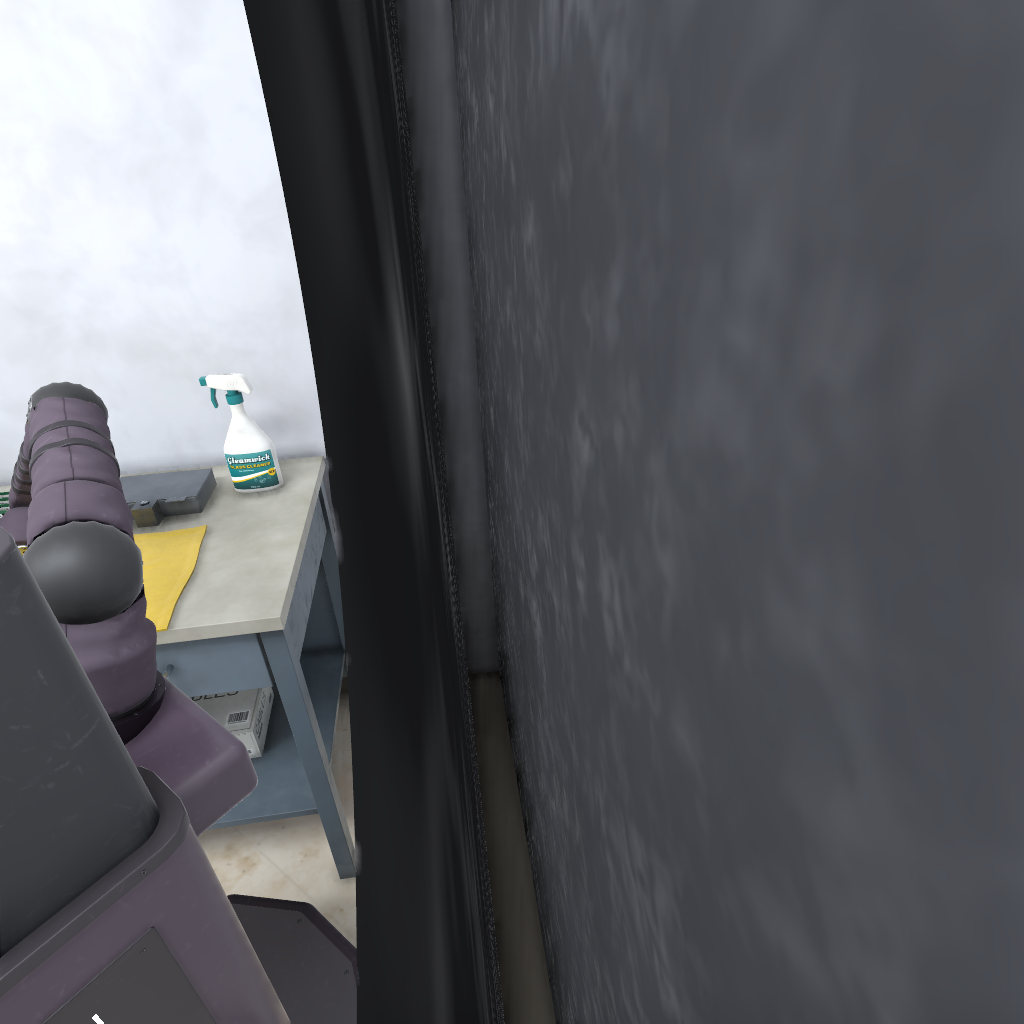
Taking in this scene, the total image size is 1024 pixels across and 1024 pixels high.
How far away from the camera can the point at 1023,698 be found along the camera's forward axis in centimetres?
11.3

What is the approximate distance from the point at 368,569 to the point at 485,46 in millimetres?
910

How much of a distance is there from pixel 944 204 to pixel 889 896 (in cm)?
15.7

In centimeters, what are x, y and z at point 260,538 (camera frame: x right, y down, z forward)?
(-50.5, 5.3, 128.2)

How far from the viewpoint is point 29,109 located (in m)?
1.177

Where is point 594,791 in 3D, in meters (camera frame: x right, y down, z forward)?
(0.071, 0.241, 0.552)

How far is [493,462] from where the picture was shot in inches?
52.46

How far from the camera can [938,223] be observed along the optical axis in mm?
120

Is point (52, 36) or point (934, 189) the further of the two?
point (52, 36)

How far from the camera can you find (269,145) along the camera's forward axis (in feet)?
4.117

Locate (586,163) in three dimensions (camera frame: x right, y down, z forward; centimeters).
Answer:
(4.2, -19.8, 36.3)

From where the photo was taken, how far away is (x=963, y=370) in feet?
0.388

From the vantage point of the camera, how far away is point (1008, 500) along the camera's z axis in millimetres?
112

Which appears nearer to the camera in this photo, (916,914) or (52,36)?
(916,914)

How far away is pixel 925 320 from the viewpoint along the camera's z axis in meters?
0.126

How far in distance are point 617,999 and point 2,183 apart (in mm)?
1646

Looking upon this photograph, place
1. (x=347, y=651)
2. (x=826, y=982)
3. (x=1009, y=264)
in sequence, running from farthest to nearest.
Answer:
(x=826, y=982) → (x=1009, y=264) → (x=347, y=651)

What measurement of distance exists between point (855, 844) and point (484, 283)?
3.460ft

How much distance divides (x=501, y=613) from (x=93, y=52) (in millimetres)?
1381

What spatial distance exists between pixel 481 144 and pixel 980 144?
93.0 centimetres

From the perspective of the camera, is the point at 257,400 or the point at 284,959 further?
the point at 257,400

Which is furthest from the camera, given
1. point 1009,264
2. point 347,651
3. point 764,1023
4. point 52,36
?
point 52,36

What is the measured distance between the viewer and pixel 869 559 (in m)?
0.151
